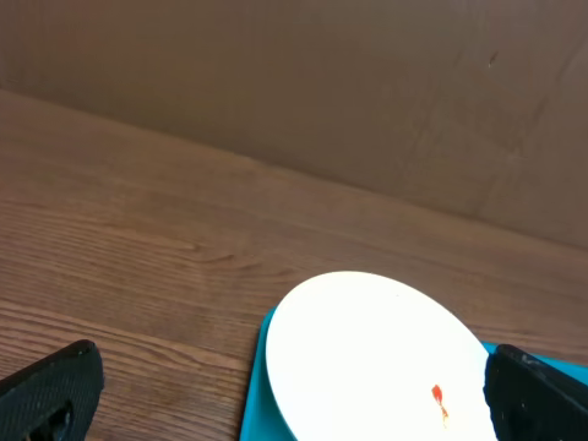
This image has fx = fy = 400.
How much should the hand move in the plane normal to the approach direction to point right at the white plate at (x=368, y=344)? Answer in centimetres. 6.1 to the right, 16.4 down
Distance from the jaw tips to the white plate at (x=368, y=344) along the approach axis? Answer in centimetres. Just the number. 18.0
